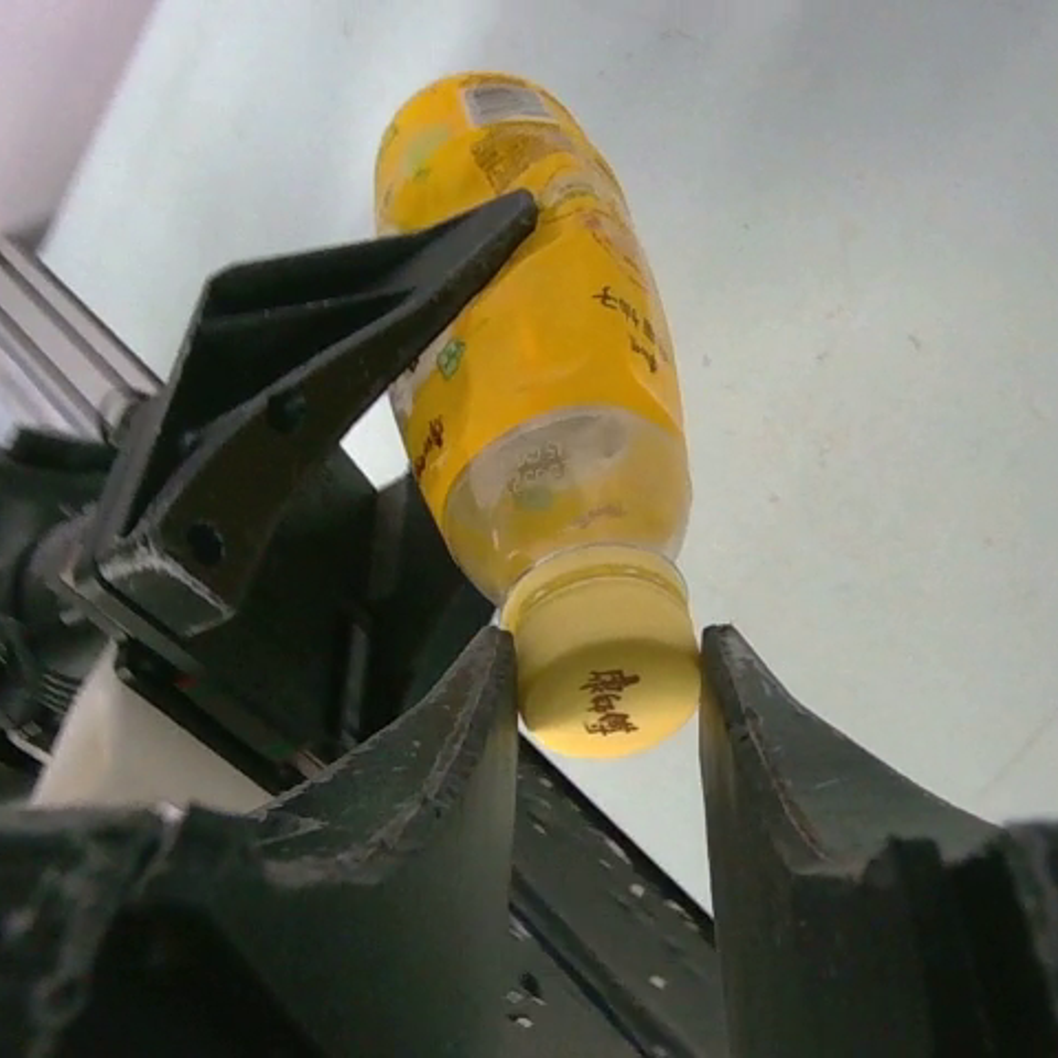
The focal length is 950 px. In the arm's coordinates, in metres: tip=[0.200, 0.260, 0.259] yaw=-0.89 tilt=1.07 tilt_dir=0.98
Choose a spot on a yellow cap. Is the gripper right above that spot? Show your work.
Yellow cap: at (596, 611)
Where the gripper would land: (609, 644)
Gap right in the image ≈ 0.004 m
Gap up in the image ≈ 0.005 m
Image right, in the arm's axes = (cos(yaw), sin(yaw)) = (cos(-0.89), sin(-0.89)) = (0.629, -0.777)
Image up, in the arm's axes = (-sin(yaw), cos(yaw)) = (0.777, 0.629)
Move = gap right × image right + gap up × image up = 0.004 × (0.629, -0.777) + 0.005 × (0.777, 0.629) = (0.006, 0.000) m
Goal = tip + move = (0.200, 0.260) + (0.006, 0.000) = (0.206, 0.260) m
Distance to move = √(0.006² + 0.000²) = 0.006 m
Lined up (within 0.02 m)? 0.006 < 0.02, so yes
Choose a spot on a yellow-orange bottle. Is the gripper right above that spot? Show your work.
Yellow-orange bottle: at (538, 406)
Where the gripper would land: (609, 644)
Gap right in the image ≈ -0.022 m
Gap up in the image ≈ 0.043 m
Image right, in the arm's axes = (cos(yaw), sin(yaw)) = (cos(-0.89), sin(-0.89)) = (0.629, -0.777)
Image up, in the arm's axes = (-sin(yaw), cos(yaw)) = (0.777, 0.629)
Move = gap right × image right + gap up × image up = -0.022 × (0.629, -0.777) + 0.043 × (0.777, 0.629) = (0.020, 0.044) m
Goal = tip + move = (0.200, 0.260) + (0.020, 0.044) = (0.220, 0.304) m
Distance to move = √(0.020² + 0.044²) = 0.048 m
Lined up (within 0.02 m)? 0.048 ≥ 0.02, so no
